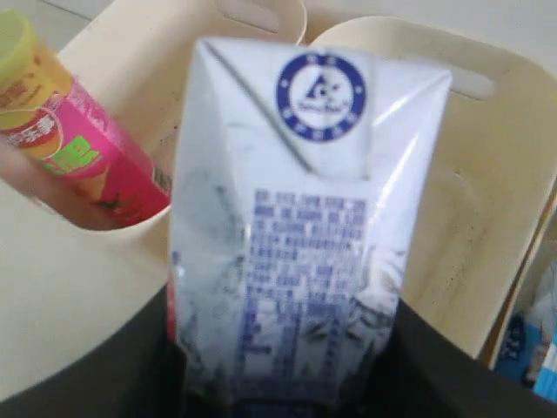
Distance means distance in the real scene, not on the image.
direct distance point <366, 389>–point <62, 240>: 16.7 in.
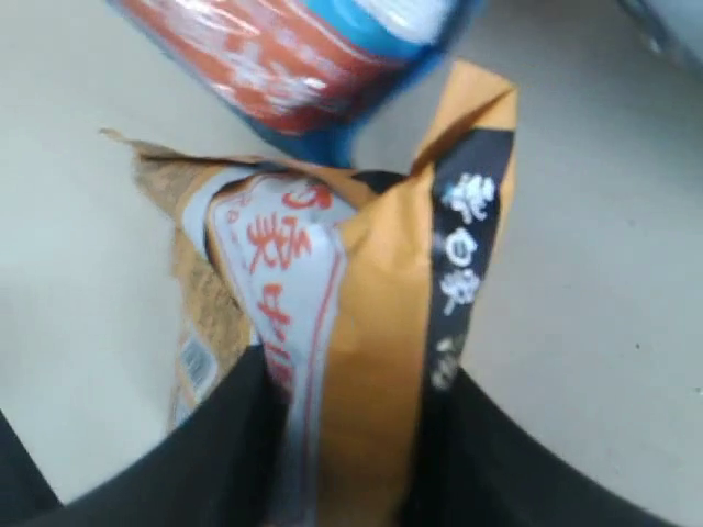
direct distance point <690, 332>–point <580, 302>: 1.0 in.
